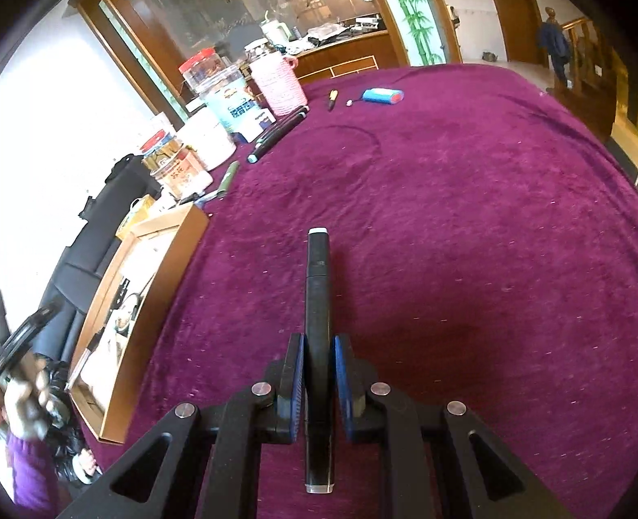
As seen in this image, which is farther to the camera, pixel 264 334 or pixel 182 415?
pixel 264 334

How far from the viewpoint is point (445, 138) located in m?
0.234

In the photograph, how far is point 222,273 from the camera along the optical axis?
0.235 meters

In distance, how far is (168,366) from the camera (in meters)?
0.190

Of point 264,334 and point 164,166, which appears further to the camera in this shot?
point 164,166

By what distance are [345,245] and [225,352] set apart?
0.417 ft

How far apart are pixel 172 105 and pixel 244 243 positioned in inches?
70.17

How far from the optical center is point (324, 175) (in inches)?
10.52

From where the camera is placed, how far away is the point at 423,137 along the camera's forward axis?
24.8 cm

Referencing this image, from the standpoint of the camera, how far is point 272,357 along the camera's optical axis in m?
0.161

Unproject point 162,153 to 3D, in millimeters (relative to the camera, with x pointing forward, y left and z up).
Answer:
(341, 265, 187)

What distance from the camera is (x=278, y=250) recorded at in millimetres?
222

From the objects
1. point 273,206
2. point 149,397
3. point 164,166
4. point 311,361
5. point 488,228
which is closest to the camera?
point 311,361

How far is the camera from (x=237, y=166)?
14.75 inches

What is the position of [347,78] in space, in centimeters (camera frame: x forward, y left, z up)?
(51.3, -7.3, 46.1)

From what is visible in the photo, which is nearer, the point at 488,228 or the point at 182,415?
the point at 182,415

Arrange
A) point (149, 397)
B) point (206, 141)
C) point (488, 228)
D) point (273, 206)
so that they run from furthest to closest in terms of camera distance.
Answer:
point (206, 141), point (273, 206), point (149, 397), point (488, 228)

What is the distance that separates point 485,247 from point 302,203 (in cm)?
17.5

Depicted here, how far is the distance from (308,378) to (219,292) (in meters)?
0.146

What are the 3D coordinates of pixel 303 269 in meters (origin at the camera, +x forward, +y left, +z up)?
(0.197, 0.012, -0.008)

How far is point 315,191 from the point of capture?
0.834 feet

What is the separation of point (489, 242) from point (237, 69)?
0.546m

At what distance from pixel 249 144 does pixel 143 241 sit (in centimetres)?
27.6
